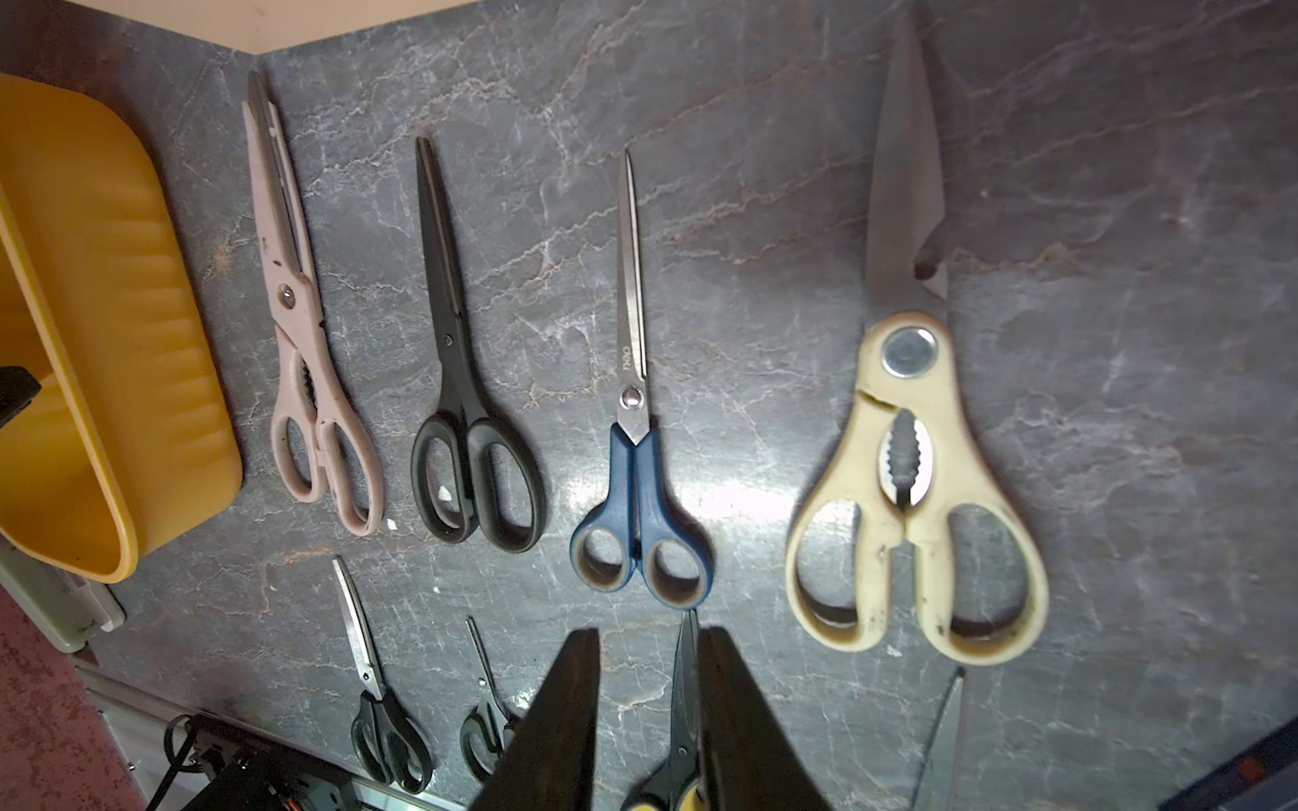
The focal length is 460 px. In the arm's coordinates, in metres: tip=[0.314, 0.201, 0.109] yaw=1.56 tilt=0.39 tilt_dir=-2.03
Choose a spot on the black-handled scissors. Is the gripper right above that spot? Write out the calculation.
Black-handled scissors: at (466, 426)
Spot straight below the gripper: (728, 461)
Gap right in the picture: about -0.121 m
Gap up in the picture: about 0.002 m
Picture right, in the arm's axes = (cos(yaw), sin(yaw)) = (cos(1.56), sin(1.56)) = (0.011, 1.000)
Picture up, in the arm's axes = (-sin(yaw), cos(yaw)) = (-1.000, 0.011)
Move = gap right * picture right + gap up * picture up = -0.121 * (0.011, 1.000) + 0.002 * (-1.000, 0.011) = (-0.003, -0.121) m
Goal = tip + move = (0.314, 0.201) + (-0.003, -0.121) = (0.311, 0.080) m
Distance to move = sqrt((-0.003)^2 + (-0.121)^2) = 0.121 m
Lined up (within 0.02 m)? 0.121 >= 0.02, so no
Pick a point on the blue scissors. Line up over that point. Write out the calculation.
Blue scissors: at (633, 519)
Spot straight below the gripper: (728, 461)
Gap right in the picture: about -0.039 m
Gap up in the picture: about -0.029 m
Picture right, in the arm's axes = (cos(yaw), sin(yaw)) = (cos(1.56), sin(1.56)) = (0.011, 1.000)
Picture up, in the arm's axes = (-sin(yaw), cos(yaw)) = (-1.000, 0.011)
Move = gap right * picture right + gap up * picture up = -0.039 * (0.011, 1.000) + (-0.029) * (-1.000, 0.011) = (0.029, -0.039) m
Goal = tip + move = (0.314, 0.201) + (0.029, -0.039) = (0.343, 0.162) m
Distance to move = sqrt(0.029^2 + (-0.039)^2) = 0.049 m
Lined up before the move (within 0.02 m)? 0.049 >= 0.02, so no
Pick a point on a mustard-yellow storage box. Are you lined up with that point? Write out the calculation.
Mustard-yellow storage box: at (119, 451)
Spot straight below the gripper: (728, 461)
Gap right in the picture: about -0.284 m
Gap up in the picture: about -0.012 m (measured parallel to the ground, though from here the point appears above the landing spot)
Picture right, in the arm's axes = (cos(yaw), sin(yaw)) = (cos(1.56), sin(1.56)) = (0.011, 1.000)
Picture up, in the arm's axes = (-sin(yaw), cos(yaw)) = (-1.000, 0.011)
Move = gap right * picture right + gap up * picture up = -0.284 * (0.011, 1.000) + (-0.012) * (-1.000, 0.011) = (0.009, -0.284) m
Goal = tip + move = (0.314, 0.201) + (0.009, -0.284) = (0.323, -0.083) m
Distance to move = sqrt(0.009^2 + (-0.284)^2) = 0.284 m
Lined up (within 0.02 m)? 0.284 >= 0.02, so no
